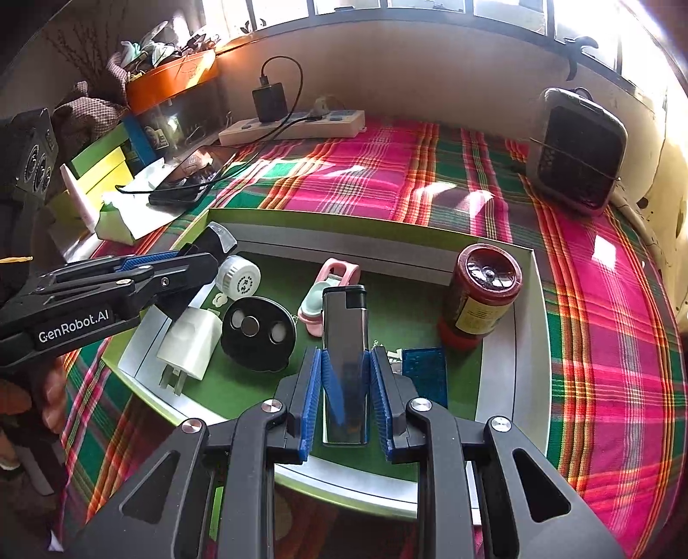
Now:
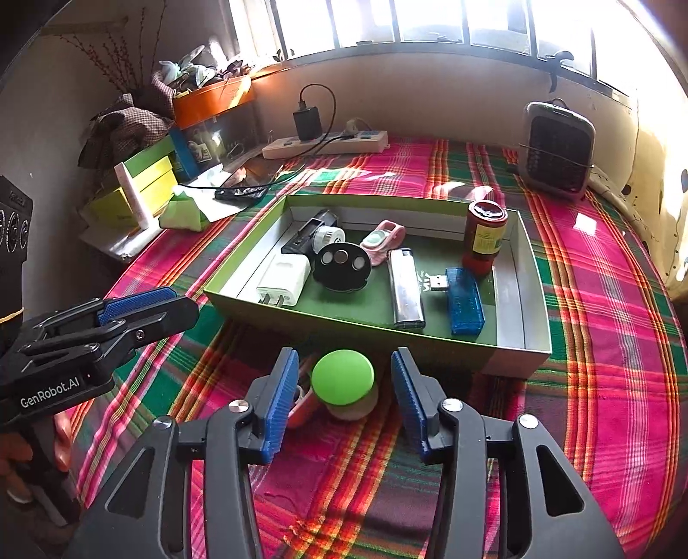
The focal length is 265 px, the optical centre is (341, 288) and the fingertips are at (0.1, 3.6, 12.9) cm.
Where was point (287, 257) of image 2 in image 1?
[192, 313]
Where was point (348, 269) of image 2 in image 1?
[264, 340]
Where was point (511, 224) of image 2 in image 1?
[521, 281]
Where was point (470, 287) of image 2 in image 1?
[437, 383]
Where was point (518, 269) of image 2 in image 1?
[520, 344]
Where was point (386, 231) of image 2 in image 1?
[333, 279]
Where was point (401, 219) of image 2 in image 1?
[361, 248]
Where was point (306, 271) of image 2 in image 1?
[215, 334]
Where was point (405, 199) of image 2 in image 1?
[368, 219]
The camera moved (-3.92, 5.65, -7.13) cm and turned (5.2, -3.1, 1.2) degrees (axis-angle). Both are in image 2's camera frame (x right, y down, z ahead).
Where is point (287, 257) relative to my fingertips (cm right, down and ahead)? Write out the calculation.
Match in image 1: (192, 313)
Lens distortion: large, but it mostly cancels out here
Without the rotation = (192, 313) rotated by (-5.2, 3.1, -1.2) degrees = (209, 339)
Disparity in y = 339 − 257 = 82 px
Pixels from centre = 339 − 288 = 51 px
Depth = (focal length × move down − pixels from centre × move ahead) ÷ disparity = (265 × 5.65 − 51 × (-7.13)) ÷ 82 = (1497.25 − (-363.63)) ÷ 82 = 1860.88 ÷ 82 = 22.7 cm
Right of the camera = (x − centre x) × depth ÷ focal length = (287 − 341) × 22.7 ÷ 265 = -4.6 cm
Down from the camera = (y − centre y) × depth ÷ focal length = (257 − 288) × 22.7 ÷ 265 = -2.7 cm
Offset = (right, down, depth) − fingertips = (-4.6, -2.7, 22.7) − (0.1, 3.6, 12.9) = (-4.7, -6.3, 9.8) cm
Between the fingers? no
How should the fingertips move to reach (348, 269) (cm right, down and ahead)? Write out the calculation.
Match in image 1: (264, 340)
Lens distortion: small
Without the rotation = (264, 340) rotated by (-5.2, 3.1, -1.2) degrees = (279, 366)
Disparity in y = 366 − 269 = 97 px
Pixels from centre = 366 − 288 = 78 px
Depth = (focal length × move down − pixels from centre × move ahead) ÷ disparity = (265 × 5.65 − 78 × (-7.13)) ÷ 97 = (1497.25 − (-556.14)) ÷ 97 = 2053.39 ÷ 97 = 21.2 cm
Right of the camera = (x − centre x) × depth ÷ focal length = (348 − 341) × 21.2 ÷ 265 = 0.6 cm
Down from the camera = (y − centre y) × depth ÷ focal length = (269 − 288) × 21.2 ÷ 265 = -1.5 cm
Offset = (right, down, depth) − fingertips = (0.6, -1.5, 21.2) − (0.1, 3.6, 12.9) = (0.5, -5.1, 8.3) cm
Between the fingers? no
